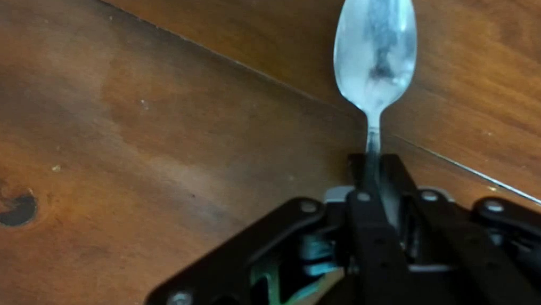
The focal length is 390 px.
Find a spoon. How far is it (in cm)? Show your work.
Location: (376, 38)
Edges: (335, 75), (409, 84)
Size in pixels = sqrt((409 - 335)^2 + (84 - 75)^2) = 75 px
True size ≈ 3.0 cm
Depth = focal length * true size / size in pixels = 390 * 3.0 / 75 = 15.6 cm
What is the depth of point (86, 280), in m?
0.181
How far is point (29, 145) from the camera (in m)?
0.168
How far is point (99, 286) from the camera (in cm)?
18.2
